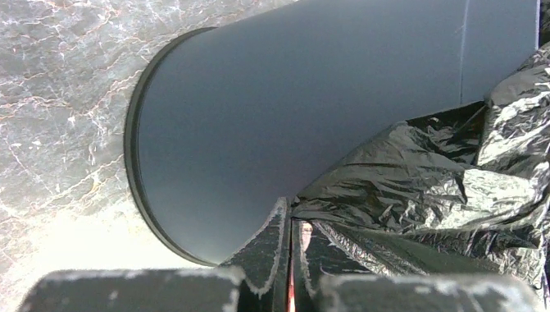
**Question:** Any bin wall in view?
**Answer:** yes

